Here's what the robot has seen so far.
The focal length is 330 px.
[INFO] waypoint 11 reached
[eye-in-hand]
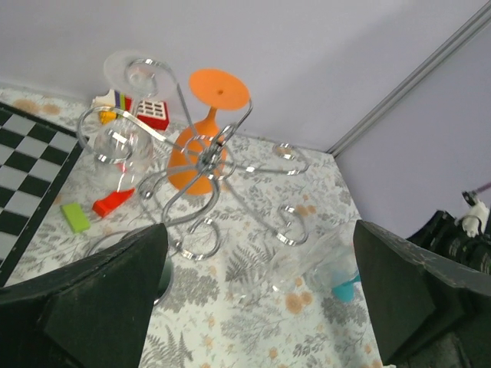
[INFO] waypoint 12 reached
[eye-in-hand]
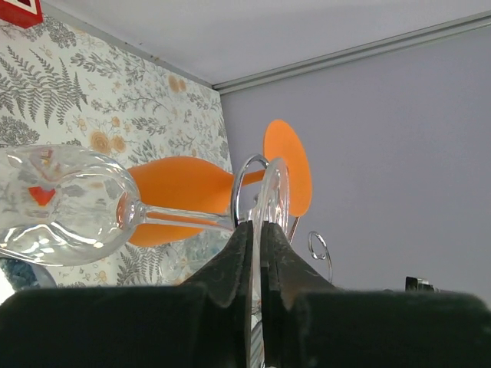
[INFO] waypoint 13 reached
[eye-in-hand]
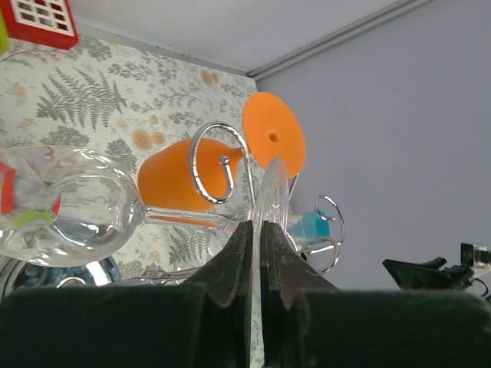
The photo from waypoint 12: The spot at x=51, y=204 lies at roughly 17.5 cm from the camera.
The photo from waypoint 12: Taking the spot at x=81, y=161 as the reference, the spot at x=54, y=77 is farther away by 28.5 cm.
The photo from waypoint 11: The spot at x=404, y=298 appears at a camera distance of 9.3 cm.
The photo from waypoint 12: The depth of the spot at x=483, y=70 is 77.1 cm.
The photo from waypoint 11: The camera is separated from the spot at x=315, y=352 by 65.0 cm.
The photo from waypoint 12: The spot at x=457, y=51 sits 79.0 cm from the camera.
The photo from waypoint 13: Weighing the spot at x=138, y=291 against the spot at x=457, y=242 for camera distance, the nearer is the spot at x=138, y=291.
